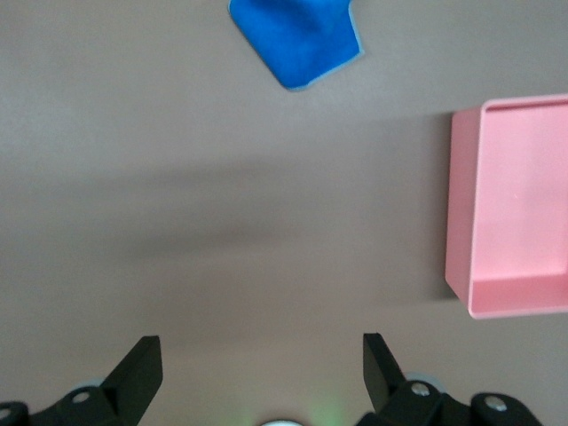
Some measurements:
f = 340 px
<question>Does the blue cloth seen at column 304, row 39 lie on the left-hand or right-hand side of the gripper?</question>
<answer>Right.</answer>
<question>How far above or below the gripper's pointing line is the blue cloth in the wrist camera image (centimeters)?</question>
<answer>Up: 26.9 centimetres.</answer>
<question>From the fingertips, how far forward (along the gripper axis) is the blue cloth (centimeters)?</question>
<answer>35.4 centimetres.</answer>
